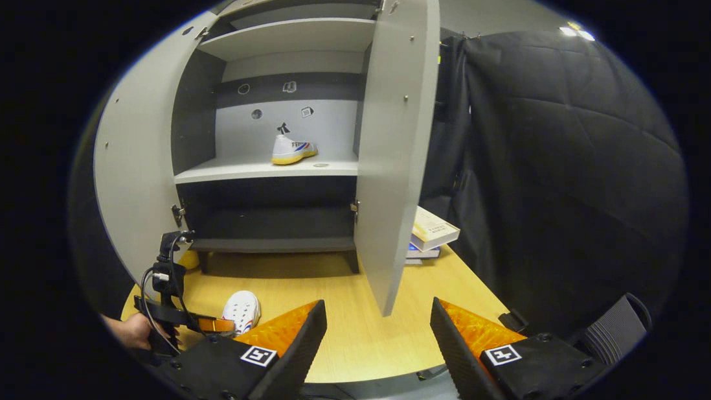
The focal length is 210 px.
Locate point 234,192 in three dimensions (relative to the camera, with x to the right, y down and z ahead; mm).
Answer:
(-427, -40, 636)

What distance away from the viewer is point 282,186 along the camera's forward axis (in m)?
0.667

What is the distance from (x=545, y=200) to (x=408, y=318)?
2.261ft

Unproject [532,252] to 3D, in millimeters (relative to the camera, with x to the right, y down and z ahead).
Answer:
(711, 225, 580)

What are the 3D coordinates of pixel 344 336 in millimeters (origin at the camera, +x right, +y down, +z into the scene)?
(-30, 305, 327)

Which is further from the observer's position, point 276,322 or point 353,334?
point 353,334

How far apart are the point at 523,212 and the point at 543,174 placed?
0.206m

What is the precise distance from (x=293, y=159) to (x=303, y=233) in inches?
8.40

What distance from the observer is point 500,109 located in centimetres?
68.7

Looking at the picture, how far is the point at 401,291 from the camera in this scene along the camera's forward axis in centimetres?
47.0

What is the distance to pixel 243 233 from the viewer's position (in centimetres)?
49.4

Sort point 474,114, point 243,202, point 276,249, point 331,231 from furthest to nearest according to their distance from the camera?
point 474,114, point 243,202, point 331,231, point 276,249

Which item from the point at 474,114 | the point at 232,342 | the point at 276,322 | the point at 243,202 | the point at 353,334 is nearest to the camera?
the point at 232,342

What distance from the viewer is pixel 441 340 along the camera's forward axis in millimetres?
91

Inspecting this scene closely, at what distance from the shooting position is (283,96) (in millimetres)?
577

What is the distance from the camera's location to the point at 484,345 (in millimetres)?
60

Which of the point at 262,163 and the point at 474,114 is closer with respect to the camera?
the point at 262,163

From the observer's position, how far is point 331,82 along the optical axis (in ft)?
1.919

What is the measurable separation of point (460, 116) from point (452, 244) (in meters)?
0.809

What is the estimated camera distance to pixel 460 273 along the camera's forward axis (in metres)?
0.535

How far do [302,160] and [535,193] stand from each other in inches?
32.98

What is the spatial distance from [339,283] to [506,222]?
774mm
